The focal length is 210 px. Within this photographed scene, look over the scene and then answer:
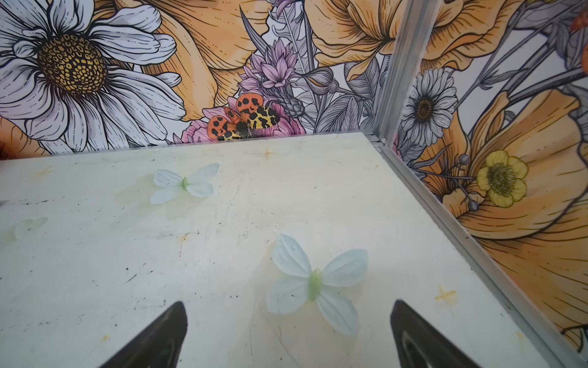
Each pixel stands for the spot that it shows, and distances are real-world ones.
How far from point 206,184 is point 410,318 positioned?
0.303m

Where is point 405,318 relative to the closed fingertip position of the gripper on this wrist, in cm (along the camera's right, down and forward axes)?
(4.7, -0.5, -1.3)

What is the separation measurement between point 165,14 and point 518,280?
58.7 cm

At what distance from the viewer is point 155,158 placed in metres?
0.372

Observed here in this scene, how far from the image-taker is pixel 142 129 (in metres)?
0.413

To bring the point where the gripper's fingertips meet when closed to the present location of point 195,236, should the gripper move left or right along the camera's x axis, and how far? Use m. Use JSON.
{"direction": "left", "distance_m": 0.111}

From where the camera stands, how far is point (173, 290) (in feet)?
0.667

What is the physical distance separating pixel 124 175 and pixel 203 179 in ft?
0.445

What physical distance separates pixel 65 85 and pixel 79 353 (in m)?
0.408

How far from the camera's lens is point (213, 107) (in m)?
0.406

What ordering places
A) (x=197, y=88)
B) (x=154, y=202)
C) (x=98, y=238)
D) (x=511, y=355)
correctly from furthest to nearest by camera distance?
(x=197, y=88)
(x=154, y=202)
(x=98, y=238)
(x=511, y=355)

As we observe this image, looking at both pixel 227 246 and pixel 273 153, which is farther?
pixel 273 153

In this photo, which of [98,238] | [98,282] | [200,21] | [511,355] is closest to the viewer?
[511,355]

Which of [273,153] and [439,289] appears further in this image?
[273,153]

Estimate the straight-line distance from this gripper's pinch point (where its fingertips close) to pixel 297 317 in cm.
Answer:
10.4

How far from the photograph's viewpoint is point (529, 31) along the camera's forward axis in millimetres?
219

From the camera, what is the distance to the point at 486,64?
26.2 cm

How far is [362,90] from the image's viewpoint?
425 mm

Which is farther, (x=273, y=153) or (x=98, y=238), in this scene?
(x=273, y=153)

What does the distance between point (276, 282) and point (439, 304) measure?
15.4 cm

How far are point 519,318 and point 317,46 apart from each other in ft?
1.393

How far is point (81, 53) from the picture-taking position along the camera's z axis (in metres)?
0.330

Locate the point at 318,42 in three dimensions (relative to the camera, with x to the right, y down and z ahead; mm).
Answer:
(53, -251, 361)

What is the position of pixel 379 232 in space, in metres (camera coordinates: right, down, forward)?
(0.111, 0.044, 0.250)

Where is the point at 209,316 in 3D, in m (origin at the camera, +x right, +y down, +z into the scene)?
(-0.071, 0.102, 0.186)

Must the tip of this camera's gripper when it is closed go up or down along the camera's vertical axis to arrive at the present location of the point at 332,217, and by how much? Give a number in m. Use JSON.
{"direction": "up", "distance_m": 0.022}

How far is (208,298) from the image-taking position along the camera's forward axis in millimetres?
197
